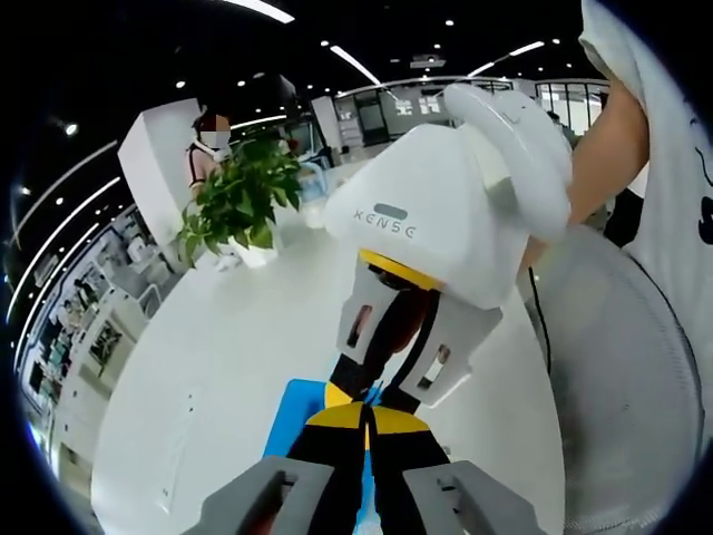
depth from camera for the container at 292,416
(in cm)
25.8 cm
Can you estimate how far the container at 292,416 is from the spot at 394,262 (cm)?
27.5 cm
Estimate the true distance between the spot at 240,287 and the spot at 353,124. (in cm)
525.6 cm
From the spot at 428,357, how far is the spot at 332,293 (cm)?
35.9 cm
